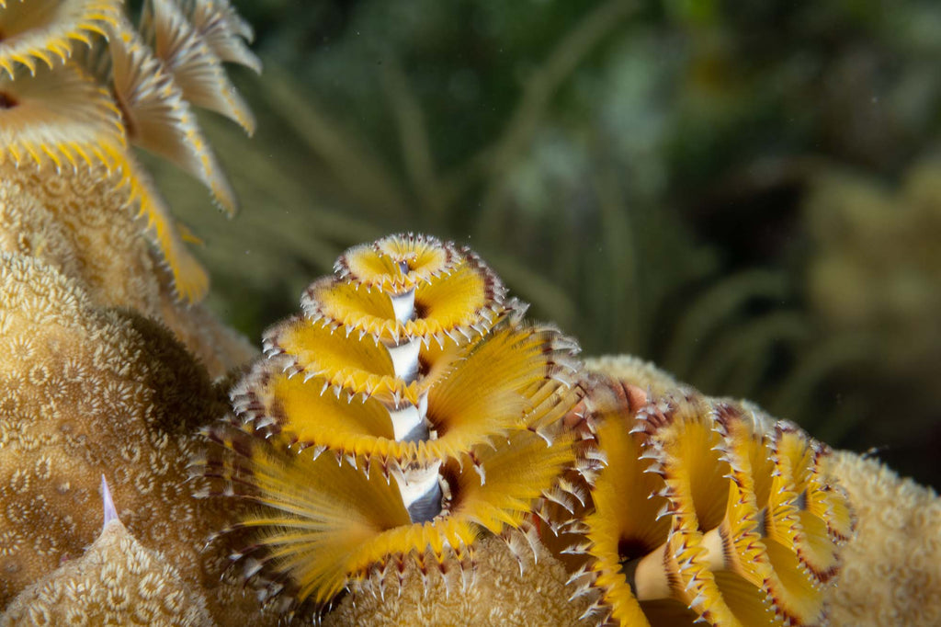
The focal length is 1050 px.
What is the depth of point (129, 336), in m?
0.056
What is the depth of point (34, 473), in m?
0.053
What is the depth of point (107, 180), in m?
0.068
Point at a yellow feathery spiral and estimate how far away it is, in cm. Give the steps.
Pixel: (394, 424)
Endpoints: (233, 556), (524, 308)
Size in pixels = sqrt((524 - 233)^2 + (556 - 308)^2) = 382 px
True size: about 1.9 cm
Distance = focal length * true size / size in pixels = 1050 * 1.9 / 382 = 5.2 cm
